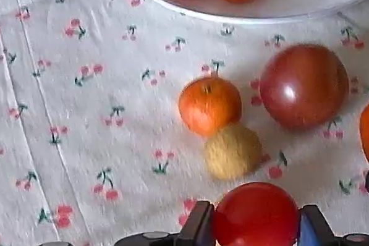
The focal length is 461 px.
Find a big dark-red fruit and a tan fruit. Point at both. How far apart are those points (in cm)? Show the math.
Big dark-red fruit: pixel (304, 86), depth ≈ 20.6 cm
Tan fruit: pixel (233, 153), depth ≈ 20.3 cm
Offset across the image ≈ 4.3 cm
Depth offset = 20.6 - 20.3 = 0.3 cm
Straight-line distance = sqrt(offset across the image^2 + depth offset^2) = sqrt(4.3^2 + 0.3^2) = 4.3 cm
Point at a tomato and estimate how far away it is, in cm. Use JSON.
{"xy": [256, 222], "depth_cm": 14.0}
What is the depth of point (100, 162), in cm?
22.2
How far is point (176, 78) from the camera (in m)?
0.252
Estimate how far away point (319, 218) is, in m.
0.130
